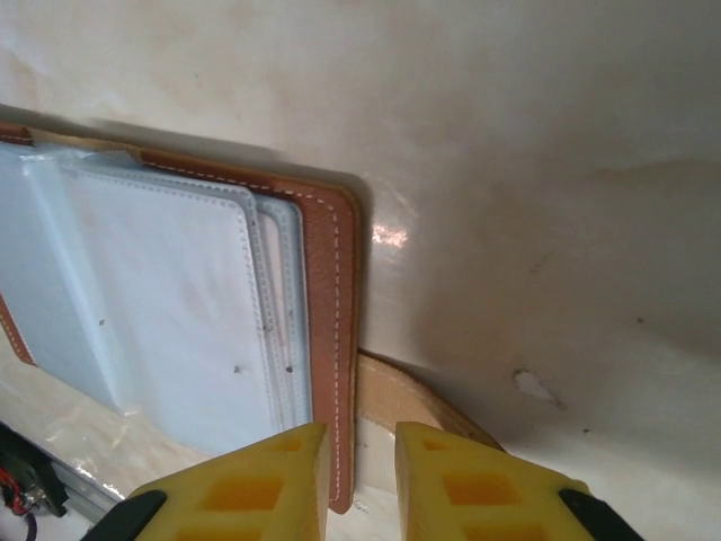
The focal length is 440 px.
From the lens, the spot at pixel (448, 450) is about 3.0 in away.
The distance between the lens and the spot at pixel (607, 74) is 2.4 in.
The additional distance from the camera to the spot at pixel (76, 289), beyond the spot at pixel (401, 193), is 2.0 in.
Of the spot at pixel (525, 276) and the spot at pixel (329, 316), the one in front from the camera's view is the spot at pixel (525, 276).
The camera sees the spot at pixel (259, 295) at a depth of 4.0 in.
